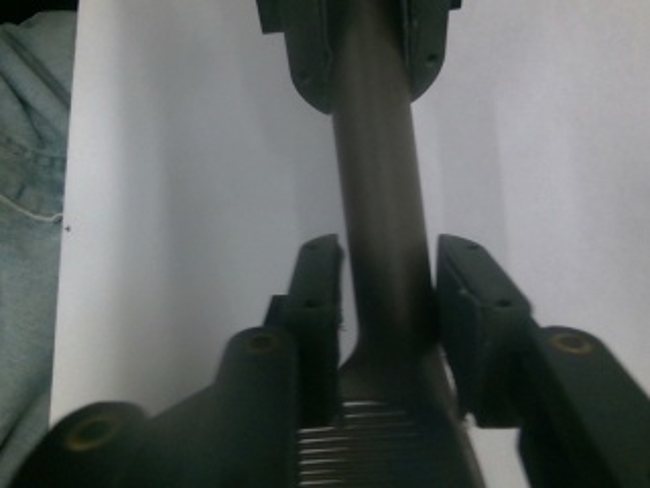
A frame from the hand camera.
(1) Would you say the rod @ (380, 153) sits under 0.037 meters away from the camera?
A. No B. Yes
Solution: A
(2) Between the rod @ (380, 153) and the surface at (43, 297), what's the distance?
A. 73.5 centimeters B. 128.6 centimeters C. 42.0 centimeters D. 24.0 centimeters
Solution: D
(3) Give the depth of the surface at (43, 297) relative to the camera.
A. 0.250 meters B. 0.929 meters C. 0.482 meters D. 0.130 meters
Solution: A
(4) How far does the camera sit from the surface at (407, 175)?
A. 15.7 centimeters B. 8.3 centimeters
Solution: B
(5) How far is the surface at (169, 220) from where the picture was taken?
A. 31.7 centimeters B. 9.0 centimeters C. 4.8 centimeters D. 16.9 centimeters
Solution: D
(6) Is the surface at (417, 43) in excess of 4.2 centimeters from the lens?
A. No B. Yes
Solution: B
